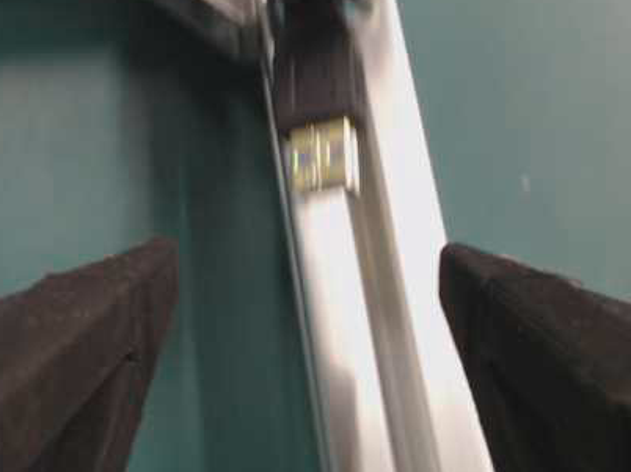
The depth gap between point (553, 397) and the farther point (438, 91) is 12.6 centimeters.
The distance between the lens and point (612, 159) is 23.6 centimeters.
The image puts point (284, 14) at a depth of 19.3 centimeters.
The range from the camera to point (195, 298) is 21.6 centimeters.
From the lens, point (360, 469) is about 18.4 centimeters away.
